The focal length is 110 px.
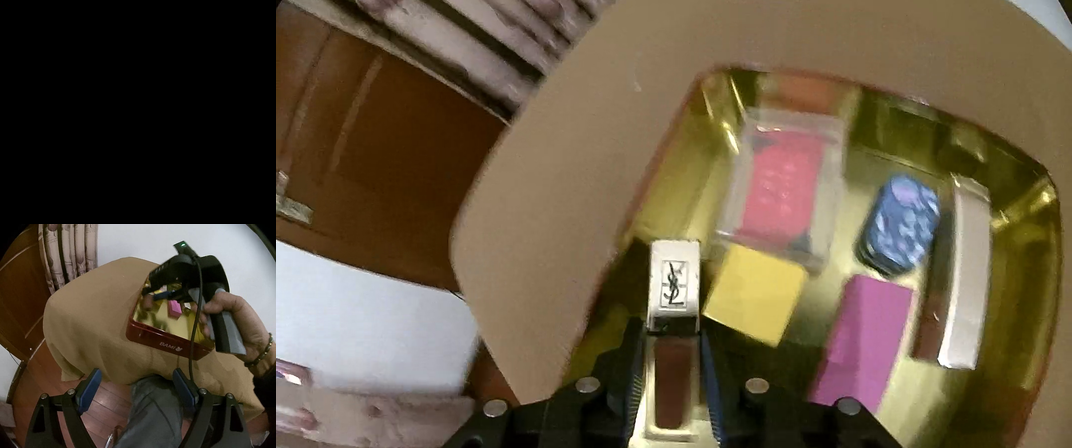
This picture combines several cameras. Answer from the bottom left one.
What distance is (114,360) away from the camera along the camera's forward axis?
24.0 cm

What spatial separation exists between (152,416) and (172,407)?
0.04 metres

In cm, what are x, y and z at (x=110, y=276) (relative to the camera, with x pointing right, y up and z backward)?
(-10.6, 24.8, -34.1)

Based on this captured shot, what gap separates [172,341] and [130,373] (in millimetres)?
134

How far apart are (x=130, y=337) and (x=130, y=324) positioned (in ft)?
0.11

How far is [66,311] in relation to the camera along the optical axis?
225 mm

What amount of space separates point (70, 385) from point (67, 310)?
608 millimetres

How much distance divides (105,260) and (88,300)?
25.47 inches

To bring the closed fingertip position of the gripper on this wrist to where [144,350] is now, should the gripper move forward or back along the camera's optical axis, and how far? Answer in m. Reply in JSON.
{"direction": "forward", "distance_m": 0.073}

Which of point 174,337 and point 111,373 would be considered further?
point 111,373

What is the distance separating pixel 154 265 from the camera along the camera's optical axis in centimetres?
49.4

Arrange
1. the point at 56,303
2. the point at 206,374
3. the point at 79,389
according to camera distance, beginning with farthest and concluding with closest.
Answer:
the point at 56,303
the point at 206,374
the point at 79,389

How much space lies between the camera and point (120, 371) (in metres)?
0.27

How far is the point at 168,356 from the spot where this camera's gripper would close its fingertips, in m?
0.09

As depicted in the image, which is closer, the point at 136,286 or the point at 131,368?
the point at 131,368

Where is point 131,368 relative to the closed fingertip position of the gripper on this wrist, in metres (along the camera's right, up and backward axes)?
(-0.013, -0.025, -0.101)

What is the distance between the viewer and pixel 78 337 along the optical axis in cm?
25.0

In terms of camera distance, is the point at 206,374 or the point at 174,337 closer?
the point at 174,337

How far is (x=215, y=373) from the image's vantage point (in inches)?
7.80

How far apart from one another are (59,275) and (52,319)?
479mm

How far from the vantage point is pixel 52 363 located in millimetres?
633

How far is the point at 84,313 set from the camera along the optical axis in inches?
9.08

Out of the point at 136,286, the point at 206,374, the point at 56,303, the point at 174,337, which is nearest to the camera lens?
the point at 174,337

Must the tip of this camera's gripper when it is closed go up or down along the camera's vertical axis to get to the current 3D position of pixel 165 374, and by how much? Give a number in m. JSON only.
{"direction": "down", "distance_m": 0.031}

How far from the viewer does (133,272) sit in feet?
1.26

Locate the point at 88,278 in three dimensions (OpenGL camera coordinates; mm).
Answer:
(-187, 237, -319)

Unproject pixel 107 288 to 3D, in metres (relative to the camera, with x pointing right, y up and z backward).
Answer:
(-0.096, 0.164, -0.293)
